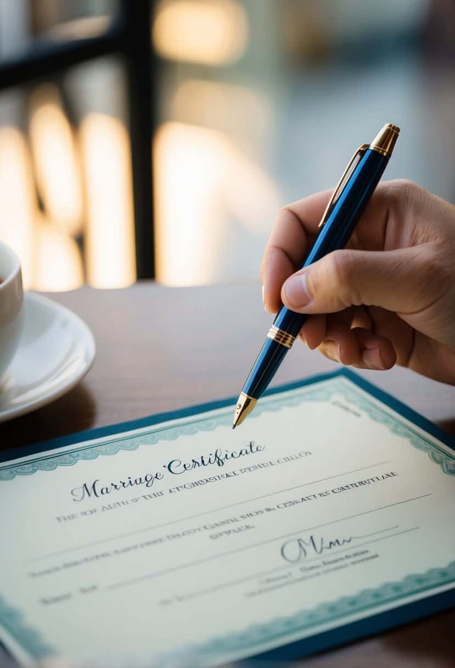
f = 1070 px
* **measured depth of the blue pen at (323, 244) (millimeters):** 414
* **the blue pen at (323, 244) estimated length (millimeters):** 130
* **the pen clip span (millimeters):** 38
